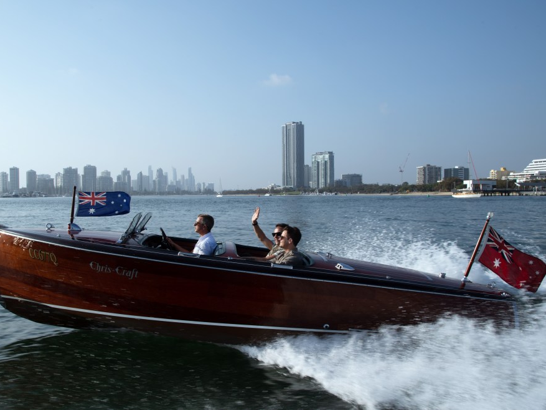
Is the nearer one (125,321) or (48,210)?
(125,321)

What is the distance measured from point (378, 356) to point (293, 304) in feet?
3.73

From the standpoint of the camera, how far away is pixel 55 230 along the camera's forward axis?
19.9ft

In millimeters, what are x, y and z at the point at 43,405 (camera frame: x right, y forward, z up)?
(-2297, 4277, -2002)

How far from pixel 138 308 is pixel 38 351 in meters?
1.65

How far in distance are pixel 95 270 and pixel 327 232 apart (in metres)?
14.4

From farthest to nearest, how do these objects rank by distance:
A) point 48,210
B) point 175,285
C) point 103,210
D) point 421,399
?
point 48,210 > point 103,210 > point 175,285 > point 421,399

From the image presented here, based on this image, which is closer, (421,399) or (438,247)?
(421,399)

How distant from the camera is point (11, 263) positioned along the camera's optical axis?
542 cm

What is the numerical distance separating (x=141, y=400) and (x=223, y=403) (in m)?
0.86

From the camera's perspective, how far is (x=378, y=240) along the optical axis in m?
14.9

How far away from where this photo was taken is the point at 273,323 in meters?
5.17

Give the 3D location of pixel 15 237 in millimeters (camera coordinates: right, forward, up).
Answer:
(-3221, 5342, -410)

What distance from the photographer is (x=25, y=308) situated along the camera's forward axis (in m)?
5.55

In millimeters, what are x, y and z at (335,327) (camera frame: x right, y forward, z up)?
(743, 5159, -1463)

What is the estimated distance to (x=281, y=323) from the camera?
5173 mm

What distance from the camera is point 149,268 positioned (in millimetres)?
5031

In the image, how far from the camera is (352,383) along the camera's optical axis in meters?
4.65

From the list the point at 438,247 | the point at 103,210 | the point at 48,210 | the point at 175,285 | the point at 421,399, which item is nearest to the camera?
the point at 421,399

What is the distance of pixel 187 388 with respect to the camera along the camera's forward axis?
469 cm

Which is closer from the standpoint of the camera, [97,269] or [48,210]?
[97,269]

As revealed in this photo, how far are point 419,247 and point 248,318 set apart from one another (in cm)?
911

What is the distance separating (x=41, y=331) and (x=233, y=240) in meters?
9.40
